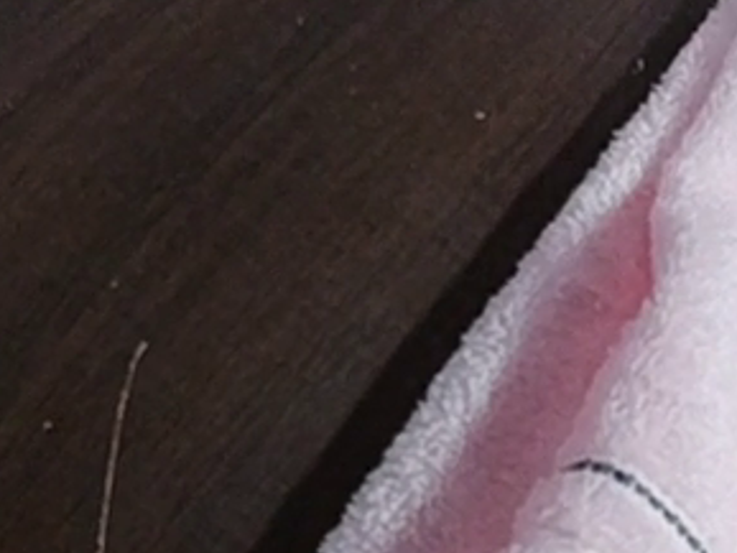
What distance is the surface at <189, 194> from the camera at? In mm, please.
157 millimeters
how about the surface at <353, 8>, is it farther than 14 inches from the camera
Nope
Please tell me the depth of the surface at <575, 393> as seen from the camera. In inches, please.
6.1 inches
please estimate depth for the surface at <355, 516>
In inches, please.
5.7 inches
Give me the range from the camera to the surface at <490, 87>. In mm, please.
190 millimeters
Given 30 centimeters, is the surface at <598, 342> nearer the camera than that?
Yep
